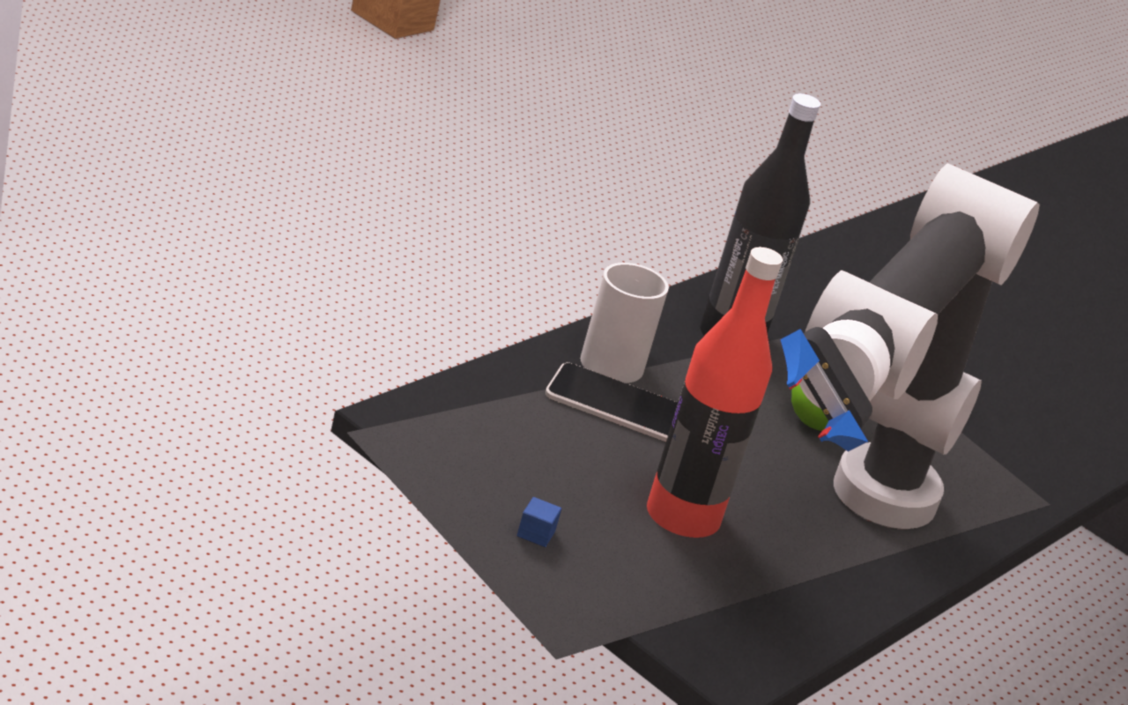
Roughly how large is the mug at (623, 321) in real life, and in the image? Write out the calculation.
True span ≈ 12.4 cm
Endpoints: (608, 375), (640, 265)
Apparent span = √((640 - 608)² + (375 - 265)²) = 115 px
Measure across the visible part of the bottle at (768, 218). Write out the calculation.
True span ≈ 7.5 cm
Endpoints: (736, 209), (801, 229)
Apparent span = √((801 - 736)² + (229 - 209)²) = 68 px
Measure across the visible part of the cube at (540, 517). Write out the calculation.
True span ≈ 4.0 cm
Endpoints: (531, 541), (546, 502)
Apparent span = √((546 - 531)² + (541 - 502)²) = 42 px
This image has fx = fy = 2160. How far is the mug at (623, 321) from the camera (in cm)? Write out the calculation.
Distance = focal length × true span / apparent span = 2160 × 12.4 / 115 = 232.9 cm
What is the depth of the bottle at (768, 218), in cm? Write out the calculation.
Distance = focal length × true span / apparent span = 2160 × 7.5 / 68 = 238.2 cm
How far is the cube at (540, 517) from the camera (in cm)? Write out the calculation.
Distance = focal length × true span / apparent span = 2160 × 4.0 / 42 = 205.7 cm
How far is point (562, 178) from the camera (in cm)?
406.5
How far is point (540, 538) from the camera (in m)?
2.043
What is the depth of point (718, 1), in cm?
500.1
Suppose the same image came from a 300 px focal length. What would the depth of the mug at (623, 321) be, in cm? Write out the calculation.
Distance = focal length × true span / apparent span = 300 × 12.4 / 115 = 32.3 cm
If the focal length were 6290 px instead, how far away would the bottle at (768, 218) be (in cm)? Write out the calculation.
Distance = focal length × true span / apparent span = 6290 × 7.5 / 68 = 693.8 cm
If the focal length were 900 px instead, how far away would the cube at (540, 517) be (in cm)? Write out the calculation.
Distance = focal length × true span / apparent span = 900 × 4.0 / 42 = 85.7 cm
